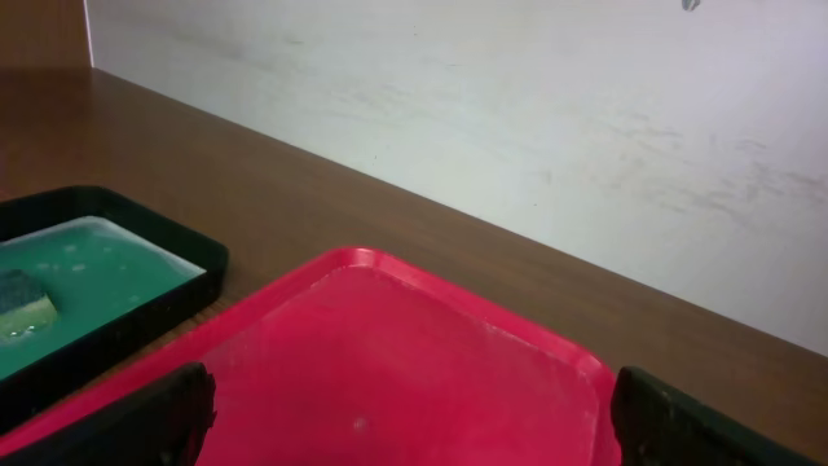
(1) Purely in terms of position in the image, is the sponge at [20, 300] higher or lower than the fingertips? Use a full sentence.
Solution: In the image, the sponge at [20, 300] appears higher than the fingertips.
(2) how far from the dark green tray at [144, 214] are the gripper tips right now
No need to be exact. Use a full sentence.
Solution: The Euclidean distance from the gripper fingertips to the dark green tray at [144, 214] is 397 millimeters.
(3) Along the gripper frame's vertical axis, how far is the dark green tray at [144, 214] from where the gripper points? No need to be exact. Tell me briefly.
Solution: Move 79 millimeters down.
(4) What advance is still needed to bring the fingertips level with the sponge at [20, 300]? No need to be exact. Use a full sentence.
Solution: The gripper's remaining advance to be level with the sponge at [20, 300] is 172 millimeters.
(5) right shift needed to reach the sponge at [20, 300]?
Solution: no
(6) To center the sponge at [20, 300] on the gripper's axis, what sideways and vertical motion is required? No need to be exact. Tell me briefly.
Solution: Shift 275 millimeters left and 95 millimeters down.
